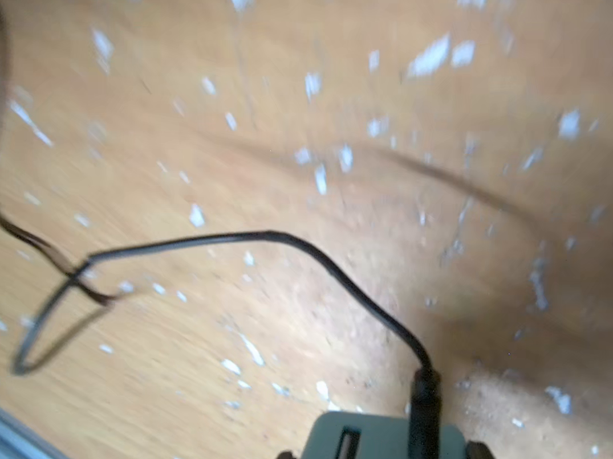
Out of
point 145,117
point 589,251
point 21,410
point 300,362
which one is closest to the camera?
point 589,251

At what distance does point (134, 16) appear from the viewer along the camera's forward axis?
17.0 cm

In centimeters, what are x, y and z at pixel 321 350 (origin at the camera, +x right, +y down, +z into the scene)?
(0.7, 4.4, 14.9)

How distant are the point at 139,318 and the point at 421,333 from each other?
0.430 ft

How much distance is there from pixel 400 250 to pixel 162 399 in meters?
0.135

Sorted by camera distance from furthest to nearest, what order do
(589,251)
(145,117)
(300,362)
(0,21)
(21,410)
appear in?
(21,410) > (0,21) > (145,117) > (300,362) > (589,251)

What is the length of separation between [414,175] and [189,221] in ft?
0.316

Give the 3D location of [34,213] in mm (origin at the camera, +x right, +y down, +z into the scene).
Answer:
(-130, -6, 212)

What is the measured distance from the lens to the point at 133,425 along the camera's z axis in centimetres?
20.2

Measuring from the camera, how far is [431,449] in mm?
73

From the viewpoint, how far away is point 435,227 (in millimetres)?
124

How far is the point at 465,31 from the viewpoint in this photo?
114 mm

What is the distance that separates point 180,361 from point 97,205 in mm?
76

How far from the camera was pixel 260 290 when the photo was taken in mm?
158

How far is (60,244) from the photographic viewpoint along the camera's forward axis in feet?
0.680

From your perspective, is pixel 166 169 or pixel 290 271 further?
pixel 166 169

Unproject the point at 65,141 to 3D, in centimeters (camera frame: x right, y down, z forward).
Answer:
(-10.7, -3.7, 19.7)

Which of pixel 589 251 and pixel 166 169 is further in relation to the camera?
pixel 166 169

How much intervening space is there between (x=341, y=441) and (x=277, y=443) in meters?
0.091

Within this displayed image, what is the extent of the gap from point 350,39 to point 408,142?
0.124 feet

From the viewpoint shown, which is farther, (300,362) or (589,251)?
(300,362)

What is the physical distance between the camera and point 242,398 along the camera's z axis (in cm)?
17.0

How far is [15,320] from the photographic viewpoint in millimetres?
231
